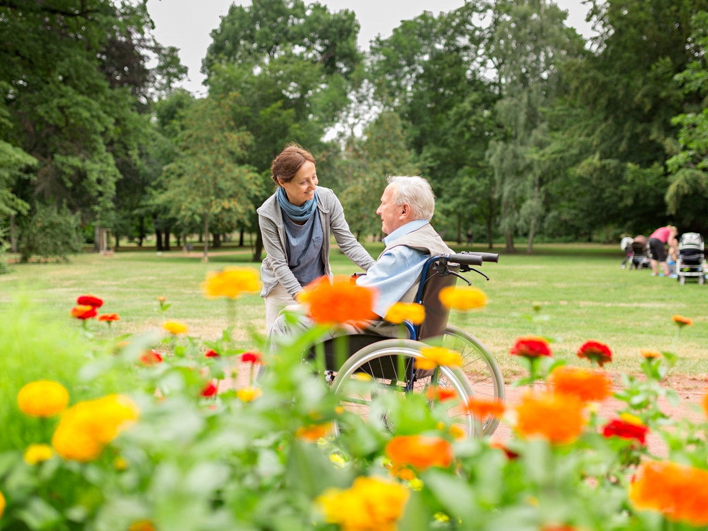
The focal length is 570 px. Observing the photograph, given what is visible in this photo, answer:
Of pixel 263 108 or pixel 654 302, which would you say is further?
pixel 263 108

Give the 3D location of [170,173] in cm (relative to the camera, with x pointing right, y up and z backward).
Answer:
(-850, 428, -2657)

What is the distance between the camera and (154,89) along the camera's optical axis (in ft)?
97.2

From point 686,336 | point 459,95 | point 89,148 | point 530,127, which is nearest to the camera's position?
point 686,336

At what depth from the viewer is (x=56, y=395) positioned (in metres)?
1.00

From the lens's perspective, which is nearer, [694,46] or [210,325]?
[210,325]

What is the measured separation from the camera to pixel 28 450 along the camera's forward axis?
1016 millimetres

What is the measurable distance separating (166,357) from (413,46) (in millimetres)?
39601

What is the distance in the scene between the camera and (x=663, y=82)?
2687 centimetres

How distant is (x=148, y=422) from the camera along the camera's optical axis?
1.06 meters

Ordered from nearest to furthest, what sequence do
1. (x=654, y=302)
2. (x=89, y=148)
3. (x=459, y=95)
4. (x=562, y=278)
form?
(x=654, y=302) < (x=562, y=278) < (x=89, y=148) < (x=459, y=95)

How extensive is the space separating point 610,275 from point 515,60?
17.7 meters

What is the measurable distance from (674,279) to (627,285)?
2637mm

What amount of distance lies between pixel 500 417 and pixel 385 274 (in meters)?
1.56

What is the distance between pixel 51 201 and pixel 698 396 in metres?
25.6

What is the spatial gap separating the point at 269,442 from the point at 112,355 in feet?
1.88

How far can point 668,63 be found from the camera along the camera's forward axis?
25.4 meters

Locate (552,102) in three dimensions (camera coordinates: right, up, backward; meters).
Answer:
(10.86, 8.90, -31.32)

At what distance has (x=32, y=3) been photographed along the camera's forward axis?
52.5 ft

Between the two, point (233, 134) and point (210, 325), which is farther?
point (233, 134)

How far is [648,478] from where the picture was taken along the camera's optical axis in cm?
90

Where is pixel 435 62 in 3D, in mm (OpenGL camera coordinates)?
(5481, 13575, -38372)

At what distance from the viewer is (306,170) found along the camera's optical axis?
3.28 metres
